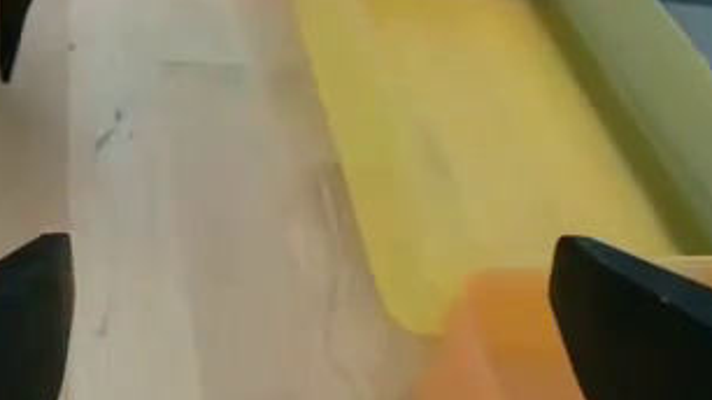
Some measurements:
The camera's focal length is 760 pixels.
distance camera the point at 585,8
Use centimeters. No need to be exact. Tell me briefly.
From the viewpoint of this photo, the point at 585,8 is 46 cm away.
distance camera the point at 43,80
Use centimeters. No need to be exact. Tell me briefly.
From the viewpoint of this photo, the point at 43,80 is 33 cm away.
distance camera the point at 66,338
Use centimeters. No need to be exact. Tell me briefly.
From the viewpoint of this photo, the point at 66,338 is 10 cm away.
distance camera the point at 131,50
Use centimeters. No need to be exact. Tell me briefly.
From the viewpoint of this photo, the point at 131,50 is 36 cm away.
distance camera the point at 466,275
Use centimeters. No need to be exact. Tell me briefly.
From the viewpoint of this photo, the point at 466,275 is 26 cm away.
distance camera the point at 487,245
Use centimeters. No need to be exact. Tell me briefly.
From the viewpoint of this photo, the point at 487,245 is 36 cm away.
